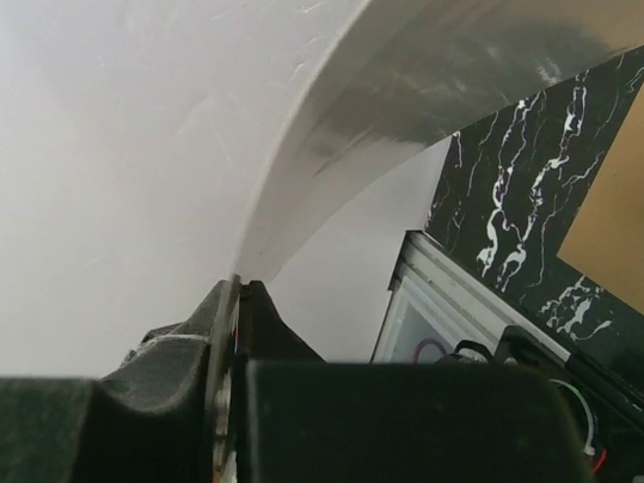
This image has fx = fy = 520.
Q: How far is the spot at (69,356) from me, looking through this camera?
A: 0.629 m
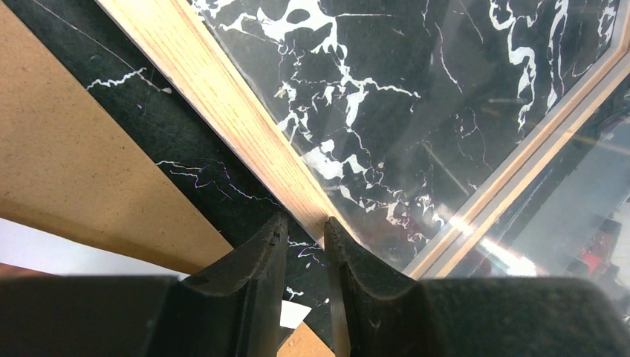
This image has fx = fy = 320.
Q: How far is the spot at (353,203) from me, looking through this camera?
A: 0.186 m
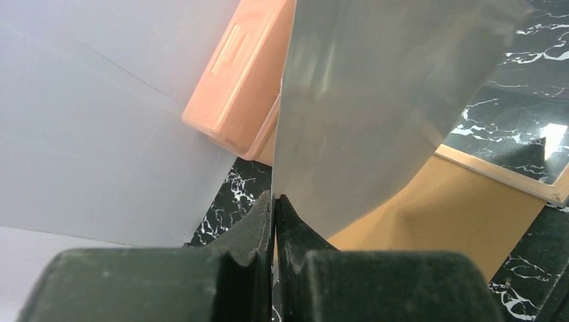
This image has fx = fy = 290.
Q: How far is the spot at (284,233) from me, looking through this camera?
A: 0.093 m
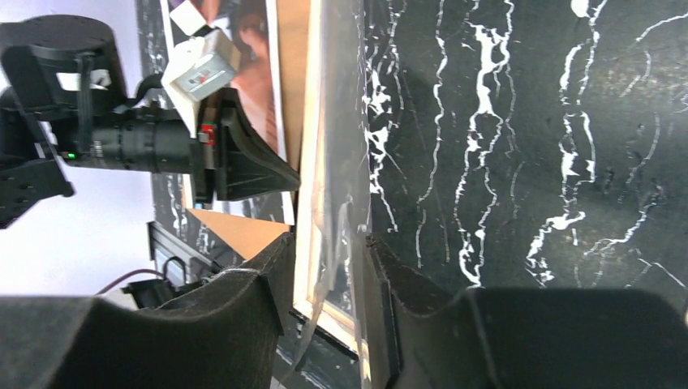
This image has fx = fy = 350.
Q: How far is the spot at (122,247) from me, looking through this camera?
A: 0.763 m
